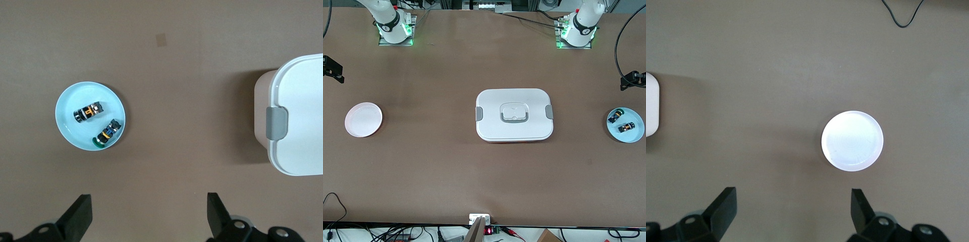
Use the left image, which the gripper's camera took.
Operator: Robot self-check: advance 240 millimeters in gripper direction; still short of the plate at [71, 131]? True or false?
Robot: true
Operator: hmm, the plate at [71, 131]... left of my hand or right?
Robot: left
